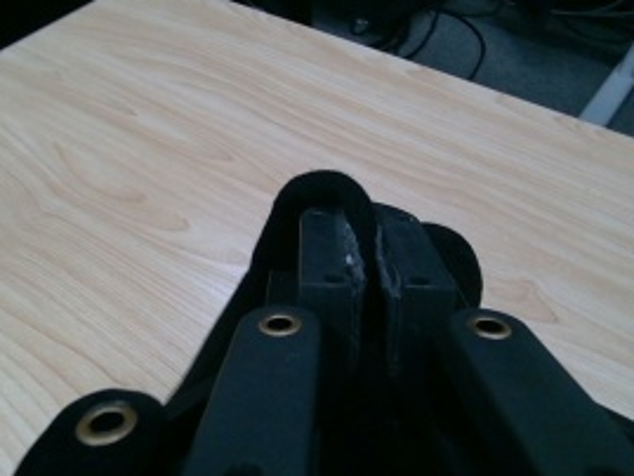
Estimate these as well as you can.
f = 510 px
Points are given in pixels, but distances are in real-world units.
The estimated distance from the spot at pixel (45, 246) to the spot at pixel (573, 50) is 1628mm.
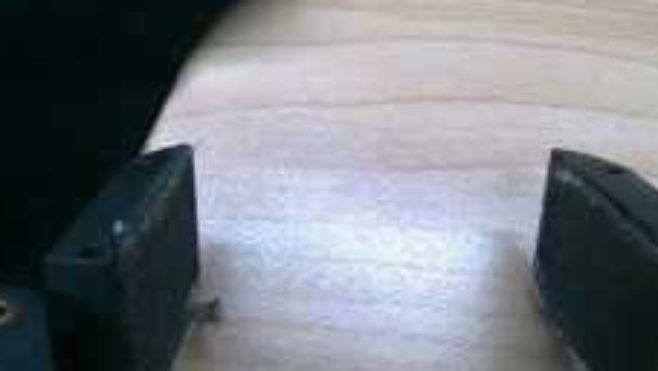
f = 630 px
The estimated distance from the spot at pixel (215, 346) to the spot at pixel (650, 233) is 64mm.
